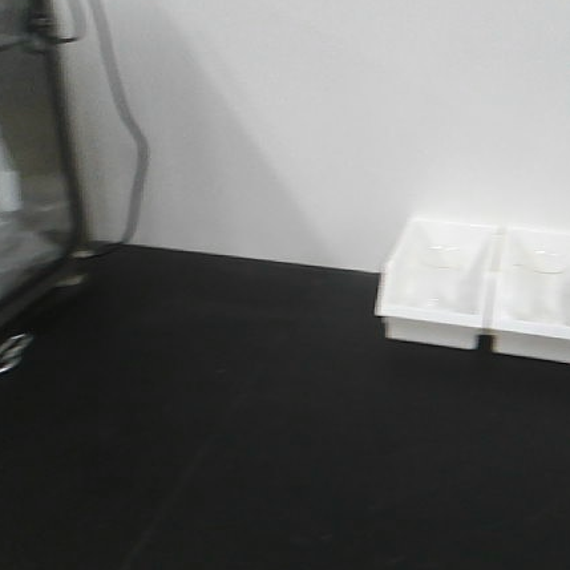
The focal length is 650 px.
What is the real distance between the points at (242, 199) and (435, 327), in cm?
46.4
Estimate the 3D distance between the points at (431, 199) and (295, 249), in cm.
27.7
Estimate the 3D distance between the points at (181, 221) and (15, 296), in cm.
34.6
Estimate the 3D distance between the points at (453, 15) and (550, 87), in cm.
18.2
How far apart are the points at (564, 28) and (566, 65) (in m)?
0.05
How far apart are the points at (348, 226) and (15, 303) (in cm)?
54.2
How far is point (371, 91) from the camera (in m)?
1.07
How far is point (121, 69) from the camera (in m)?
1.17
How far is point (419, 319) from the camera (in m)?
0.95
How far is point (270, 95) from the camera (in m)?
1.11
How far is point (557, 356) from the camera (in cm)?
92.6
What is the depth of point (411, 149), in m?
1.08
